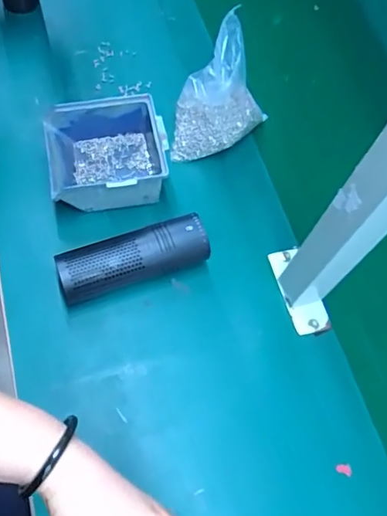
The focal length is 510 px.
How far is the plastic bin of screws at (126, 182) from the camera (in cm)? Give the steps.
Endpoints: (48, 169), (165, 155)
Physical span ≈ 14.0 cm
Span in pixels = √((165 - 48)² + (169 - 155)²) = 118 px
Distance = focal length × physical span / span in pixels = 510 × 14.0 / 118 = 60.5 cm
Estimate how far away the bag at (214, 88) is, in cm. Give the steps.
Endpoints: (233, 7), (232, 146)
Physical span ≈ 16.6 cm
Span in pixels = √((233 - 232)² + (146 - 7)²) = 139 px
Distance = focal length × physical span / span in pixels = 510 × 16.6 / 139 = 60.9 cm
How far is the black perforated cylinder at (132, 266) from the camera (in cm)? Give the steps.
Endpoints: (59, 282), (206, 233)
Physical span ≈ 17.0 cm
Span in pixels = √((206 - 59)² + (282 - 233)²) = 155 px
Distance = focal length × physical span / span in pixels = 510 × 17.0 / 155 = 55.9 cm
